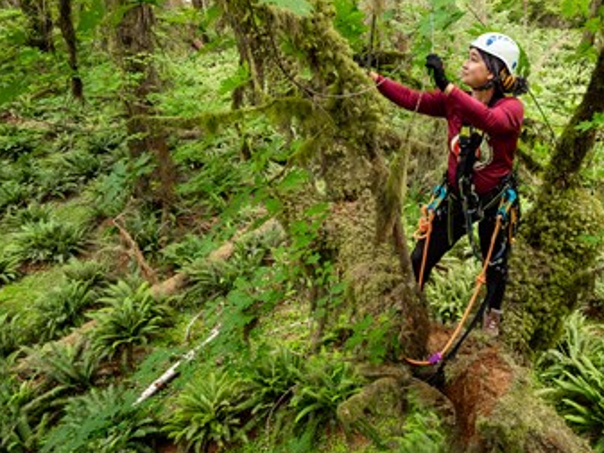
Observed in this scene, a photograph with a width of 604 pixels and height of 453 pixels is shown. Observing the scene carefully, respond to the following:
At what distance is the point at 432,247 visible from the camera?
11.9 ft

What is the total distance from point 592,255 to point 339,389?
10.4ft

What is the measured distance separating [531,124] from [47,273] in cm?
853

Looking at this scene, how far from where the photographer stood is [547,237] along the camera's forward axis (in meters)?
3.64

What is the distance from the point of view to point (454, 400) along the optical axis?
312cm

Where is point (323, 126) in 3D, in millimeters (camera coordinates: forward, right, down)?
(2346, 99, -505)

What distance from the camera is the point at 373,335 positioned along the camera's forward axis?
283 cm

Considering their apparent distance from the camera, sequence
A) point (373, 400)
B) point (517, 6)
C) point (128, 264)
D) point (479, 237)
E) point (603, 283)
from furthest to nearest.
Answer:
point (517, 6) → point (128, 264) → point (603, 283) → point (479, 237) → point (373, 400)

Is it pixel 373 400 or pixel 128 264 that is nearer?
pixel 373 400

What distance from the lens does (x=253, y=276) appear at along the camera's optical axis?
296 cm

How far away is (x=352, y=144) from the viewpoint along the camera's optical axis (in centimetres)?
236

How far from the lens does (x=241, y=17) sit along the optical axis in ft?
7.13

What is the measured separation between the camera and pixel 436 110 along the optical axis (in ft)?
9.75

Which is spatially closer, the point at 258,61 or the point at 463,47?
the point at 258,61

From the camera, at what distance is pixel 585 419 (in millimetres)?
5558

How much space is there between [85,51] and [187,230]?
14.9 ft

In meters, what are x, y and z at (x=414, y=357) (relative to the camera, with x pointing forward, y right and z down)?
(3.07, 0.67, 0.77)

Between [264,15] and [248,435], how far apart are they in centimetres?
517

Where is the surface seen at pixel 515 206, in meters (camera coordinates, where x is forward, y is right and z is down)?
(3.42, 1.46, -0.16)

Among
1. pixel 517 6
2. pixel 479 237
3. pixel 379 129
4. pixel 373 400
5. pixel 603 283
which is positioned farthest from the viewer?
pixel 517 6

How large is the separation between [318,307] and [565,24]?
1507cm

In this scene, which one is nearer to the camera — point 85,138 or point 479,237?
point 479,237

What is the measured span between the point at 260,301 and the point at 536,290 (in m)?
2.03
